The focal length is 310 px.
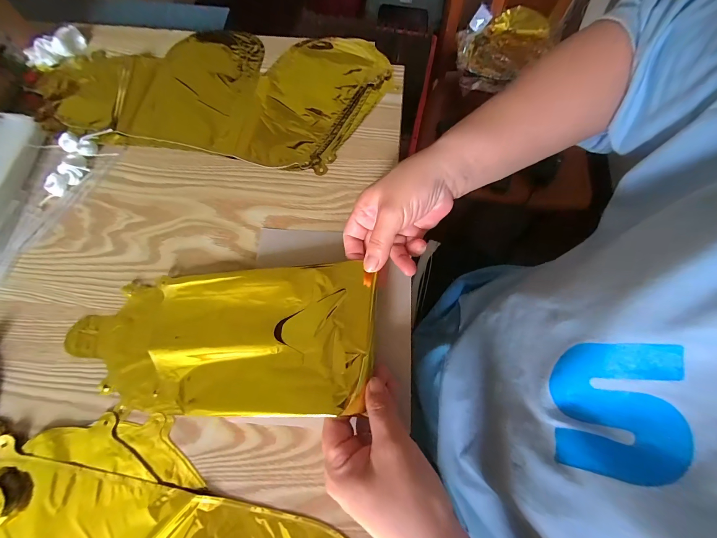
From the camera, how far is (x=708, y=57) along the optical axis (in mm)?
194

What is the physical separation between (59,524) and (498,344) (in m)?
0.412

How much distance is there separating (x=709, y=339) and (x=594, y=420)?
2.81 inches

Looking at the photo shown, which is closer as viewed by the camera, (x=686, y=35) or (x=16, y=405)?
(x=686, y=35)

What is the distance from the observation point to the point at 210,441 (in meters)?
0.275

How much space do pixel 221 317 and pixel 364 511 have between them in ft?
0.659

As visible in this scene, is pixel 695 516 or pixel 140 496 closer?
pixel 695 516

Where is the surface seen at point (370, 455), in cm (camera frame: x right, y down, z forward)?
(0.8, 12.8, 21.0)

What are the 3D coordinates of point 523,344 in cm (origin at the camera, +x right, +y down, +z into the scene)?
(13.9, 6.4, 25.9)

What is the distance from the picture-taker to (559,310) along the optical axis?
219 mm

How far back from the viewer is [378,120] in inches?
15.12

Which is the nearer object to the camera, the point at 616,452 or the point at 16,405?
the point at 616,452

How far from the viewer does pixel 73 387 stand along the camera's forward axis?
29.1 centimetres

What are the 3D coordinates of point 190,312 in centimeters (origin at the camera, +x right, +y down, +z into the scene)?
(-16.5, 4.3, 30.1)

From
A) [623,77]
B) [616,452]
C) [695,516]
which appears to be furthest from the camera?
[623,77]

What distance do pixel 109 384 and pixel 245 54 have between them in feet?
1.437

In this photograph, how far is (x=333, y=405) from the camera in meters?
0.235

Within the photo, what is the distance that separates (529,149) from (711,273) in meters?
0.168

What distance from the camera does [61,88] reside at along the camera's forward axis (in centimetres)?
40.1

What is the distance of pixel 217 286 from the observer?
0.304 meters

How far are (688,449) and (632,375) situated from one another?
0.119ft

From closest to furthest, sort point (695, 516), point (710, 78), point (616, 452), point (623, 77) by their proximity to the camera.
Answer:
point (695, 516) < point (616, 452) < point (710, 78) < point (623, 77)

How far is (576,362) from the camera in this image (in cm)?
19.0
